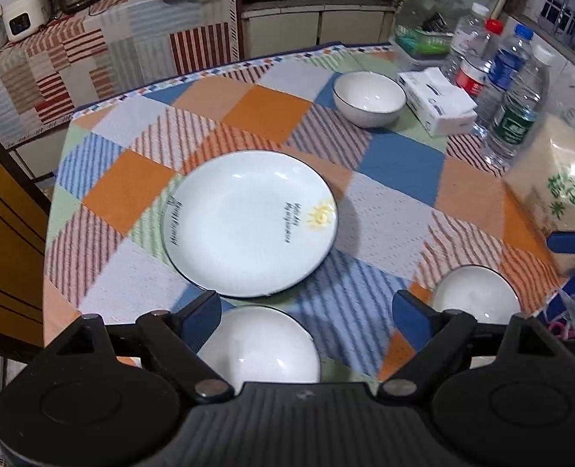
- Check whether the distance from the camera to the surface at (191,225) exceeds 500 millimetres. (yes/no)
- No
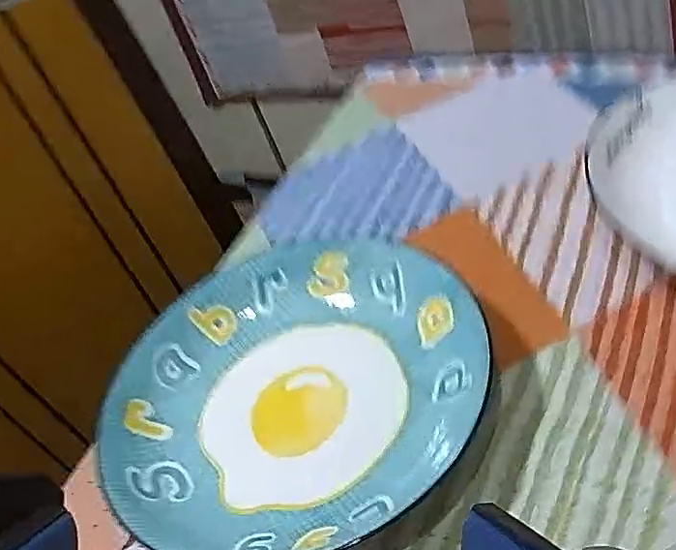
- Check whether the distance from the camera to the surface at (532,433) exceeds 100 millimetres. (yes/no)
- Yes
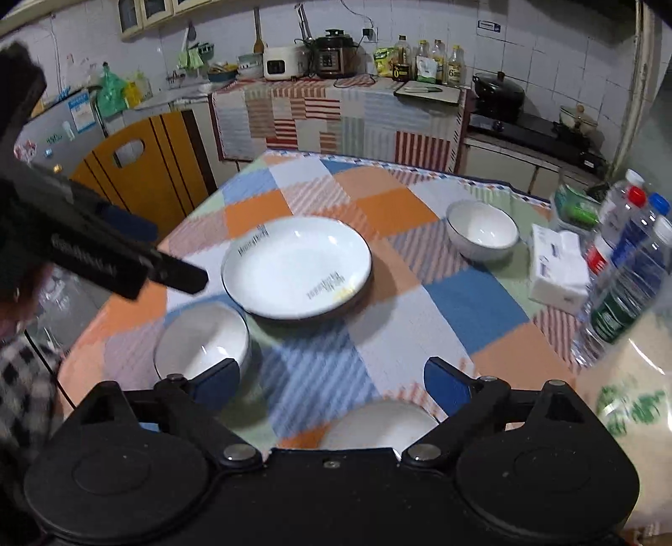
- Check whether the distance from the camera to the surface at (192,59) exceeds 1100 millimetres. (yes/no)
- Yes
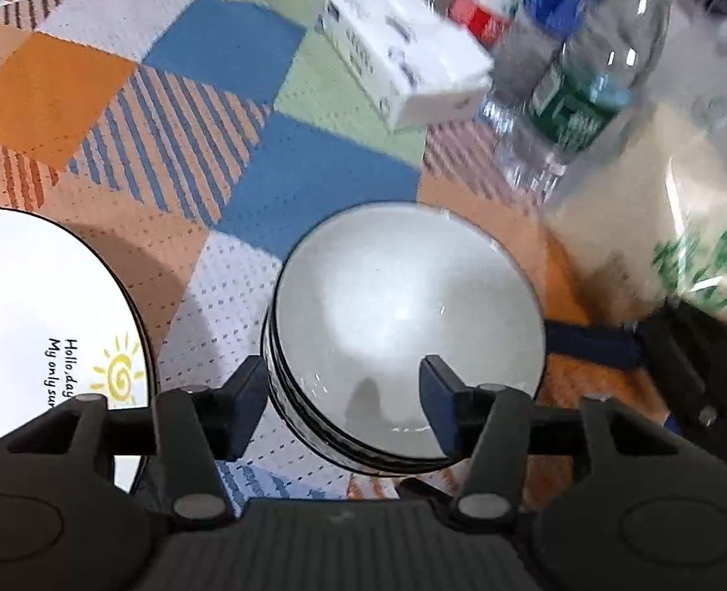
- Check whether the distance from the camera to the surface at (13,360) exceeds 400 millimetres. (yes/no)
- No
